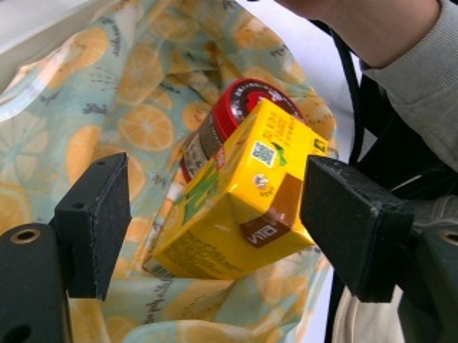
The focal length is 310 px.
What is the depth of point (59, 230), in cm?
7.3
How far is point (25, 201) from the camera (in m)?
0.13
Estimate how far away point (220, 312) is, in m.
0.15
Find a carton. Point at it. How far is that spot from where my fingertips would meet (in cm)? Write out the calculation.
Where the fingertips would meet: at (212, 177), depth ≈ 11.2 cm
Carton: at (231, 215), depth ≈ 12.5 cm
Ahead = object depth - fingertip depth = 12.5 - 11.2 = 1.3 cm
Right of the fingertips ≈ 0.9 cm
Down from the fingertips ≈ 1.5 cm
Straight-line distance = sqrt(ahead^2 + right^2 + down^2) = sqrt(1.3^2 + 0.9^2 + 1.5^2) = 2.2 cm
